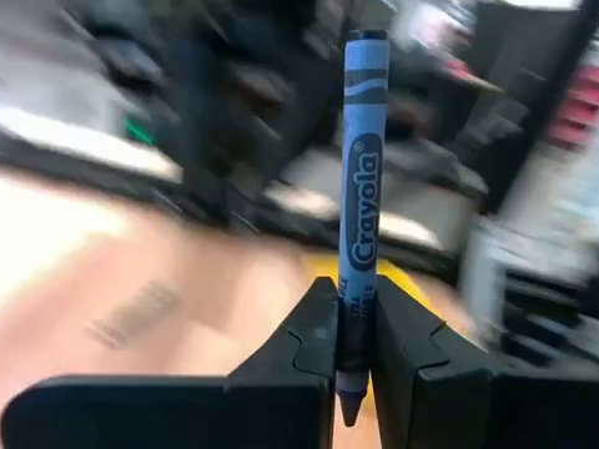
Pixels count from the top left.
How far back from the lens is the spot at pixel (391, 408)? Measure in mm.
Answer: 68 mm.
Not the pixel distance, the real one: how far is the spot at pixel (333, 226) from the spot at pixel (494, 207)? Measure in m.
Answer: 0.217 m or so.
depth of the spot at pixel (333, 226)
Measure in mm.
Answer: Around 572 mm.
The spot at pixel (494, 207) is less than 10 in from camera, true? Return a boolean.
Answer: false
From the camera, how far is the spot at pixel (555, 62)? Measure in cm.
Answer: It's roughly 45.3 cm from the lens.
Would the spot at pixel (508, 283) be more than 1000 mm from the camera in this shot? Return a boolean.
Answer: false
